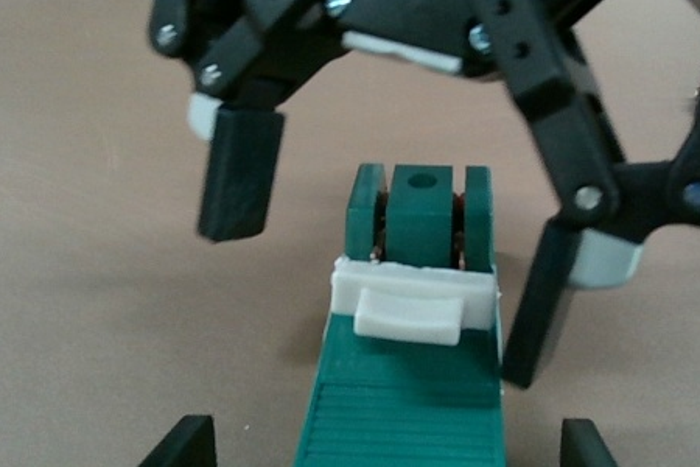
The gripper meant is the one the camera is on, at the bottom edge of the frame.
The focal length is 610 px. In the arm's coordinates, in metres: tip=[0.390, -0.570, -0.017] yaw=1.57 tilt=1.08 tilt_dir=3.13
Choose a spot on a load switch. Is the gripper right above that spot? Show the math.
Load switch: at (406, 425)
Going straight down, the gripper lands at: (387, 455)
Error right in the image ≈ 0.006 m
Error up in the image ≈ -0.020 m (as if seen from straight overhead; perspective puts the point's pixel above the landing spot)
Image right, in the arm's axes = (cos(yaw), sin(yaw)) = (cos(1.57), sin(1.57)) = (0.001, 1.000)
Image up, in the arm's axes = (-sin(yaw), cos(yaw)) = (-1.000, 0.001)
Move = error right · image right + error up · image up = 0.006 · (0.001, 1.000) + (-0.020) · (-1.000, 0.001) = (0.020, 0.006) m
Target = tip + move = (0.390, -0.570) + (0.020, 0.006) = (0.410, -0.564) m
Length of the move = √(0.020² + 0.006²) = 0.021 m
Lined up (within 0.02 m)? 0.021 ≥ 0.02, so no
